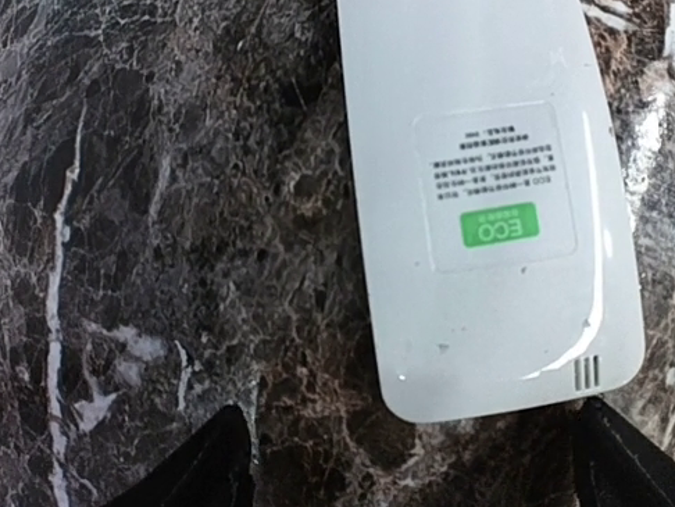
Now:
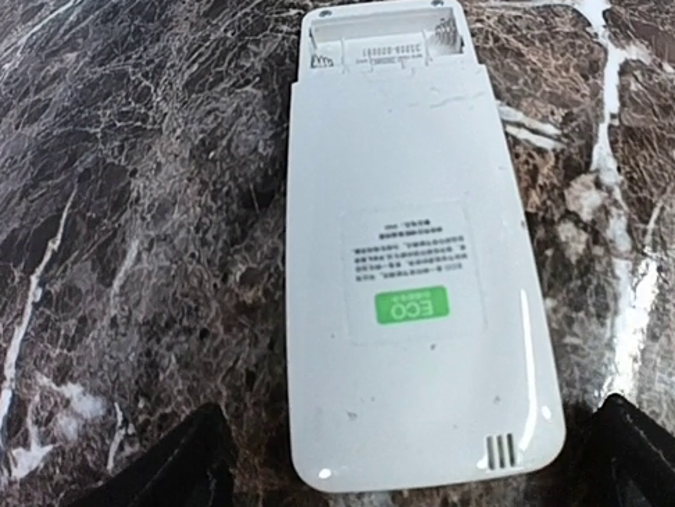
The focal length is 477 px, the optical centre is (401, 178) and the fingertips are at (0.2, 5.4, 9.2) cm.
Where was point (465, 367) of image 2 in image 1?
[556, 290]
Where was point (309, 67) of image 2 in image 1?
out of view
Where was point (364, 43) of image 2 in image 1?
out of view
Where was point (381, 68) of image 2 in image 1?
out of view
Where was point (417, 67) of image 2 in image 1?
out of view
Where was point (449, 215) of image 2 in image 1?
[534, 121]
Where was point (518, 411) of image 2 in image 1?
[604, 333]
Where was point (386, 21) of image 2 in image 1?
out of view
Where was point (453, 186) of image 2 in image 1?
[537, 87]
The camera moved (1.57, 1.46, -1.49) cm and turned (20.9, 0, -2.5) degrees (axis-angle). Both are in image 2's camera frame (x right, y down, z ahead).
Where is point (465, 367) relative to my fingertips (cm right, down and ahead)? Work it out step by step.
In image 1: (556, 290)
Lens distortion: small
Without the rotation = (556, 290) rotated by (-20.9, 0, 2.5) degrees = (574, 510)
Shift in y = 510 - 367 = 143 px
Pixels from centre = 510 - 178 = 332 px
Depth = (focal length * move down - pixels from centre * move ahead) / shift = (477 * 1.46 - 332 * (-1.49)) / 143 = (696.42 - (-494.68)) / 143 = 1191.1 / 143 = 8.3 cm
Right of the camera ≈ 1.2 cm
Down from the camera ≈ 3.5 cm
Offset = (right, down, depth) - fingertips = (1.2, 3.5, 8.3) - (0.2, 5.4, 9.2) = (1.0, -1.9, -0.9) cm
Would closing now pinch that exact spot? no
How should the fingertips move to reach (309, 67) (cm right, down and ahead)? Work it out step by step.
In image 1: out of view, so can't triangulate
Depth ≈ 13.3 cm
Right of the camera ≈ -2.7 cm
Down from the camera ≈ -3.2 cm
Offset = (right, down, depth) - fingertips = (-2.7, -3.2, 13.3) - (0.2, 5.4, 9.2) = (-2.9, -8.6, 4.1) cm
Would closing now pinch that exact spot? no
